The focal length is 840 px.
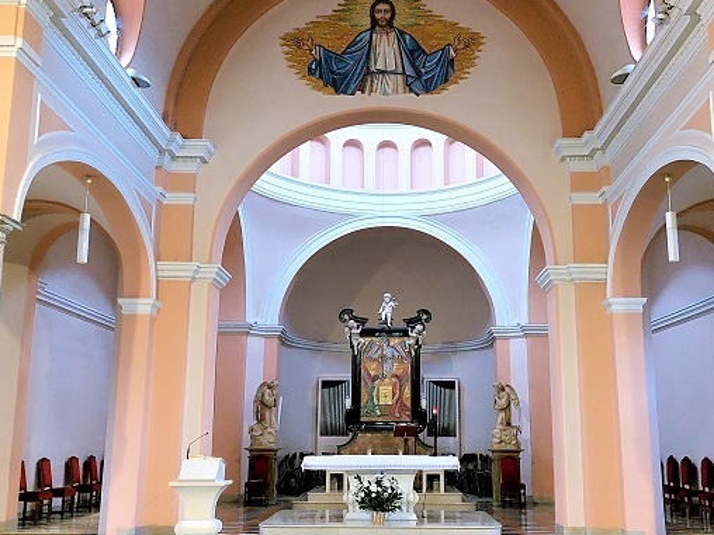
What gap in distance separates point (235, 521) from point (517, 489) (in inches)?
237

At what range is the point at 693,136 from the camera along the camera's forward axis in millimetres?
8089

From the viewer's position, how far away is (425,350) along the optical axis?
2131 centimetres

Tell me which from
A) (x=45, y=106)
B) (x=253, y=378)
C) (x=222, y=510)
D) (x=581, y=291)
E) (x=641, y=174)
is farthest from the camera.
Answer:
(x=253, y=378)

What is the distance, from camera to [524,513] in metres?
15.3

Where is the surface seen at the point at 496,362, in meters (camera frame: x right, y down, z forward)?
(3.09, 2.11, 18.54)

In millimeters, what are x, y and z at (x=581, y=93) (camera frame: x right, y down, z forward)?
(3239, -2517, 12070)

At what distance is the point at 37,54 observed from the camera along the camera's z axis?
305 inches

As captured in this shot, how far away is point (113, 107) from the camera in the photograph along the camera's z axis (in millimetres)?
9987

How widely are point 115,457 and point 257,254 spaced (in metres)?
8.44

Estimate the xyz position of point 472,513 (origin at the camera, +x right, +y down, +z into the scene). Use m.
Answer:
(2.01, 4.25, 14.50)

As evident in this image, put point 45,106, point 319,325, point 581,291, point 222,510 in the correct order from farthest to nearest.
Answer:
point 319,325 → point 222,510 → point 581,291 → point 45,106

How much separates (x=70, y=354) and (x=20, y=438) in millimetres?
3122

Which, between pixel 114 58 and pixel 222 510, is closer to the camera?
pixel 114 58

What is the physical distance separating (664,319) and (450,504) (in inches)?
223

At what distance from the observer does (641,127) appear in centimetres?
989

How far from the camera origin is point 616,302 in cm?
1099

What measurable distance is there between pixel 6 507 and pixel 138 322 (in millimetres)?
3785

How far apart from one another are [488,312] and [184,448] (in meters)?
11.5

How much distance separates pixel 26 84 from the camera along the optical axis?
763 cm

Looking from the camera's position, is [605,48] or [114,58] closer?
[114,58]

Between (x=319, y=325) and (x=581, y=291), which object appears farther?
(x=319, y=325)

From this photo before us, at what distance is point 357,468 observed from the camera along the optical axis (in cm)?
1291
